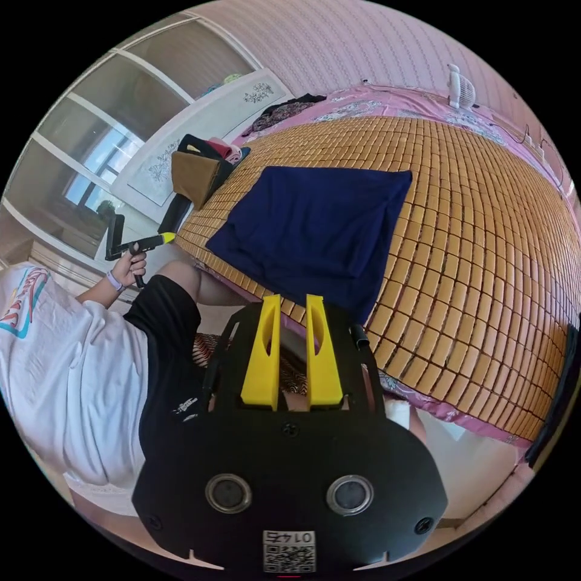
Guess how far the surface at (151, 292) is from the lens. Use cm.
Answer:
approximately 39.3 centimetres
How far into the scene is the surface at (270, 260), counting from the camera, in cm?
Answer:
approximately 32.2 centimetres
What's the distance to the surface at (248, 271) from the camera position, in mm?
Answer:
approximately 346 millimetres
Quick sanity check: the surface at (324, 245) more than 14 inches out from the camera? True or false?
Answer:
false
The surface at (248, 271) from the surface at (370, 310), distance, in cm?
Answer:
approximately 24.7 centimetres
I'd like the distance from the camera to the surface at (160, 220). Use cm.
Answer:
approximately 91.5 centimetres
